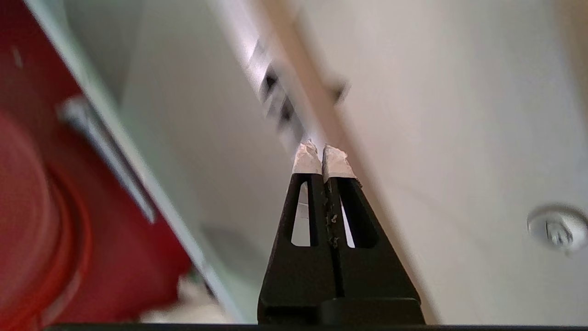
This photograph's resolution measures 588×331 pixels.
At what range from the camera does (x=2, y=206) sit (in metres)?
0.49

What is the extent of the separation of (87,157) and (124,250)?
22.8cm

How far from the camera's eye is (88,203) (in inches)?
24.75

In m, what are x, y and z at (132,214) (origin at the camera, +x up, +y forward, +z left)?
(-0.118, 0.700, 0.389)

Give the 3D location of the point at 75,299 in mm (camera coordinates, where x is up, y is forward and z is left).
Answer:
(-284, 620, 469)

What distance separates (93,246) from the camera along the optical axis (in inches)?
24.93

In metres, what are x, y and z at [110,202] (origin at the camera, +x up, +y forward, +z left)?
(-0.084, 0.666, 0.420)

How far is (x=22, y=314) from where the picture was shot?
0.51 meters

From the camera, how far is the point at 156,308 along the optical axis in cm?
73.0

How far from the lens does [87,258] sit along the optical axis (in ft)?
1.99

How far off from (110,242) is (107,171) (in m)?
0.16

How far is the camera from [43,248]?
1.708ft

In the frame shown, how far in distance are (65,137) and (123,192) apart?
0.541 ft

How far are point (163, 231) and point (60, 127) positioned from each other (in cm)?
32.2

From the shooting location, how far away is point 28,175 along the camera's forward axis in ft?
1.71

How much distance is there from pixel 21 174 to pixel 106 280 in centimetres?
29.2

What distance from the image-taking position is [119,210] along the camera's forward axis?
2.227 ft

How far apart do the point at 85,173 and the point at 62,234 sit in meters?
0.14
